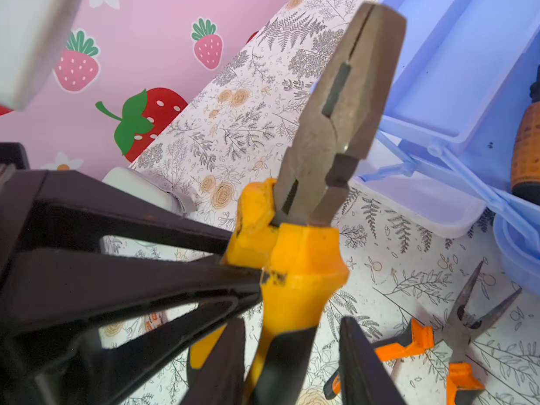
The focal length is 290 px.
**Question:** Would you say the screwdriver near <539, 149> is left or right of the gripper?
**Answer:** Right.

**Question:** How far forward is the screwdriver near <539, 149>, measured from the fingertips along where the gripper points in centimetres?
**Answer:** Roughly 9.6 centimeters.

